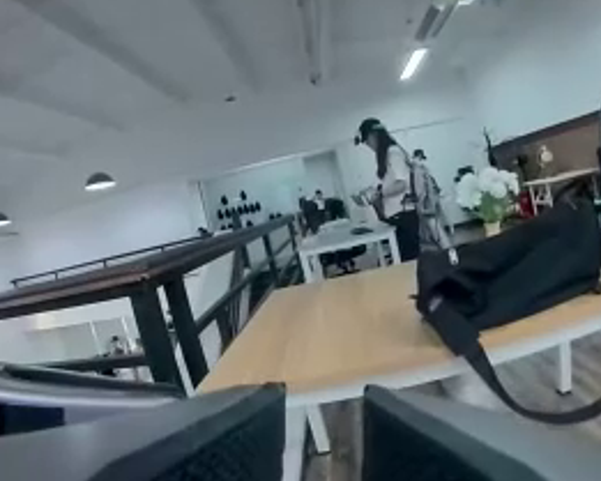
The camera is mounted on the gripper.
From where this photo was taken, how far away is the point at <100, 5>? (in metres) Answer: Looks like 3.04 meters.
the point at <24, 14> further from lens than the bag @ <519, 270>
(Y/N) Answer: Y.
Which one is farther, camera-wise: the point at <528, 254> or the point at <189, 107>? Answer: The farther one is the point at <189, 107>.
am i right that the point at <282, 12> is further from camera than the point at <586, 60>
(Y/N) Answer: Y.
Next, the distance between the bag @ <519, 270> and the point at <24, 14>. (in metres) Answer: Close to 4.55 meters.
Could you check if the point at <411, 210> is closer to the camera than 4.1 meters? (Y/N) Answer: Y.
